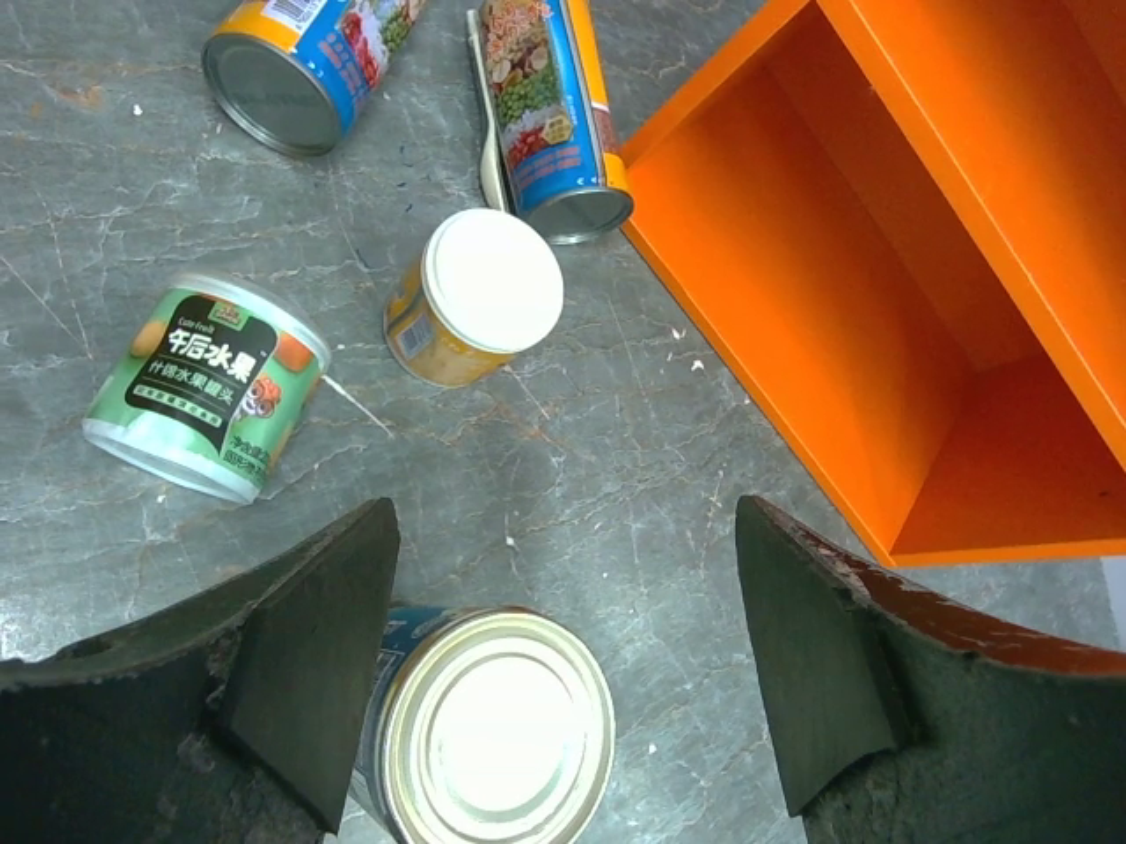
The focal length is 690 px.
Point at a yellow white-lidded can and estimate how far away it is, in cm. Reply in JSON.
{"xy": [479, 299], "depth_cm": 29.7}
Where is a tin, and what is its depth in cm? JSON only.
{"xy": [204, 396], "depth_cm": 24.0}
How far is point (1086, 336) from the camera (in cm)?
32.6
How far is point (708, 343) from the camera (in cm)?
46.2
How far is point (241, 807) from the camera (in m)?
0.080
